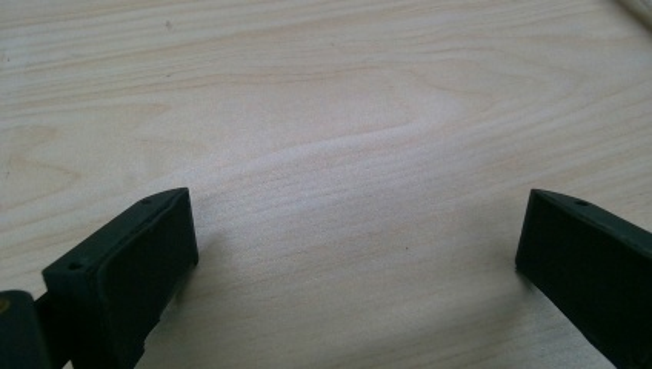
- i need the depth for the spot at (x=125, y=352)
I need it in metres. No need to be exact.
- It's 0.06 m away.
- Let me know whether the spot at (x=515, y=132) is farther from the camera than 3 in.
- yes
